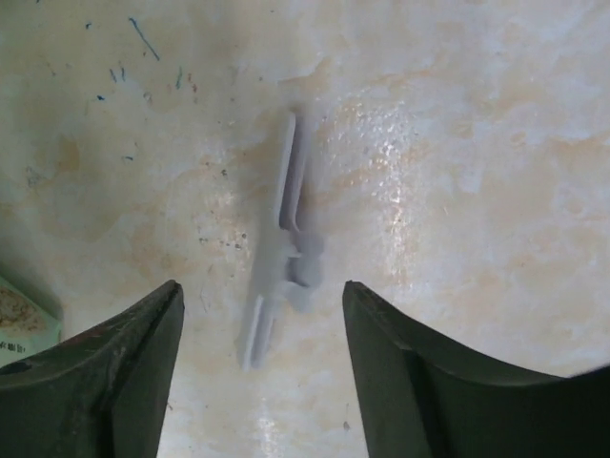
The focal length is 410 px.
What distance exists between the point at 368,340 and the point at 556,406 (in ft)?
0.229

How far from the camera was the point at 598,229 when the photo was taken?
237 mm

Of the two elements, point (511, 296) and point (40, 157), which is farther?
point (511, 296)

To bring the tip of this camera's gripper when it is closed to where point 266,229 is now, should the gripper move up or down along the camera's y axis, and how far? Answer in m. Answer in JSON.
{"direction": "up", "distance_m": 0.021}

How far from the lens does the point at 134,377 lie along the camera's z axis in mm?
92

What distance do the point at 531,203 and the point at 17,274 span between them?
0.303 meters

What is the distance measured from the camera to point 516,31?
8.19 inches

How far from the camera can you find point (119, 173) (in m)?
0.224

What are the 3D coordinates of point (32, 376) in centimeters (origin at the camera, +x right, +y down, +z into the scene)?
(-4.5, 2.5, 6.5)

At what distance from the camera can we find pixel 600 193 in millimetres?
231

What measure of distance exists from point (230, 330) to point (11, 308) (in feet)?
0.414

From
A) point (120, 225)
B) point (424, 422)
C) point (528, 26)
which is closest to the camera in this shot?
point (424, 422)

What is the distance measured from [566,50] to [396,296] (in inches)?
5.99

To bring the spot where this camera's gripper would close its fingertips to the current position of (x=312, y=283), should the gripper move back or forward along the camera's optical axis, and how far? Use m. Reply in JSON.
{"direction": "forward", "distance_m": 0.092}

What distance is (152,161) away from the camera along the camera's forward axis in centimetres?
22.3

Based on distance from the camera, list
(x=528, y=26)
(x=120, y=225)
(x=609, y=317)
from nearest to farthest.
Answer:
(x=528, y=26), (x=120, y=225), (x=609, y=317)

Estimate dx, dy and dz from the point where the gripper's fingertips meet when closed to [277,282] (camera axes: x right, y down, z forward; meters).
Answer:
(-0.002, 0.010, 0.091)

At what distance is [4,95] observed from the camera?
211mm

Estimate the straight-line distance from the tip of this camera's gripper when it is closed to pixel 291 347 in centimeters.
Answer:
11.8

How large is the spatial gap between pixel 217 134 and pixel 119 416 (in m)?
0.164

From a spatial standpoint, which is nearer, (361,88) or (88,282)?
(361,88)

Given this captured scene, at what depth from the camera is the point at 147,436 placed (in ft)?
0.340

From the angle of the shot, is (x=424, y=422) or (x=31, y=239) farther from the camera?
(x=31, y=239)

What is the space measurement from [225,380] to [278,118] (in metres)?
0.166

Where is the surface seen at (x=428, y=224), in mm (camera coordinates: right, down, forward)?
(68, -2, 235)

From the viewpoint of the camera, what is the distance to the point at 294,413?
0.883 ft

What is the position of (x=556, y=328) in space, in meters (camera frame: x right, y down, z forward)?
(0.149, 0.059, 0.254)
